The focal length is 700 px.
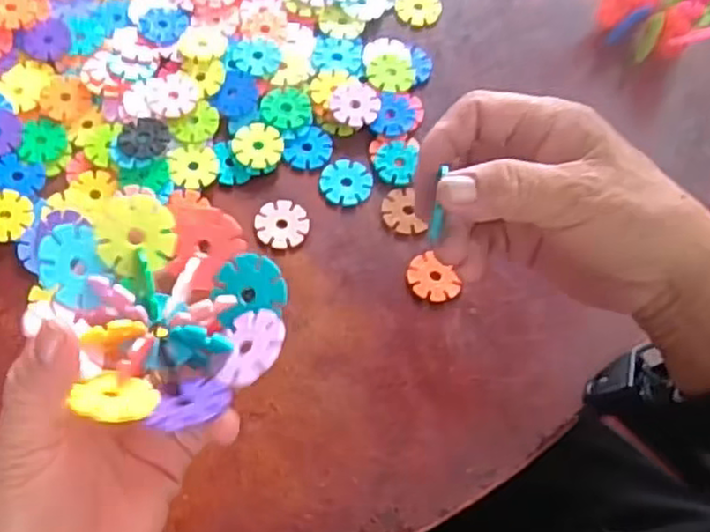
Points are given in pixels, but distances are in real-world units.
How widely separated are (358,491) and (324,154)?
0.210 metres

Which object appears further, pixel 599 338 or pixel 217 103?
pixel 217 103

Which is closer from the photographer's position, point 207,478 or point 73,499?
point 73,499

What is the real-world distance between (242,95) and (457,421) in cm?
24.3

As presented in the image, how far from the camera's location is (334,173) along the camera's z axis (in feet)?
1.461

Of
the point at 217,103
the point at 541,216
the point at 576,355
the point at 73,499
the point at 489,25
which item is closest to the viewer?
the point at 73,499

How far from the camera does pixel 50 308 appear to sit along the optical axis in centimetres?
24.3

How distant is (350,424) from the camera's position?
375 millimetres

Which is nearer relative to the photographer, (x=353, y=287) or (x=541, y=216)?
(x=541, y=216)

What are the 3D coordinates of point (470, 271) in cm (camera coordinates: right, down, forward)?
(5.0, 0.4, 32.3)

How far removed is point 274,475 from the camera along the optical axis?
355 millimetres

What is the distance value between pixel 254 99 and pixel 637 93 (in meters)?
0.254

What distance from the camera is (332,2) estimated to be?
50.0 cm

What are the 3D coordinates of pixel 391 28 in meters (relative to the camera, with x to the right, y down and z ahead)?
(0.022, -0.158, 0.506)

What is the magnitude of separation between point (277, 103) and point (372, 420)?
21.2 cm

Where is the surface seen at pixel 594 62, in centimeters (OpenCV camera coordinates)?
(15.7, -13.2, 51.0)

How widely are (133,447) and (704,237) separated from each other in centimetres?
23.8

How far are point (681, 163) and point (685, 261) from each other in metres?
0.196

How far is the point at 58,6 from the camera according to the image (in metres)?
0.475

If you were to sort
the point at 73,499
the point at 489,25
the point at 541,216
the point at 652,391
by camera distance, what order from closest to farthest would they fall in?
the point at 73,499
the point at 541,216
the point at 652,391
the point at 489,25

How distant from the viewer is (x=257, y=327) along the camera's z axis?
262mm

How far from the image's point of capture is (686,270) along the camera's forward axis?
0.290 m

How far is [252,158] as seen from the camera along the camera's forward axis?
1.438 ft
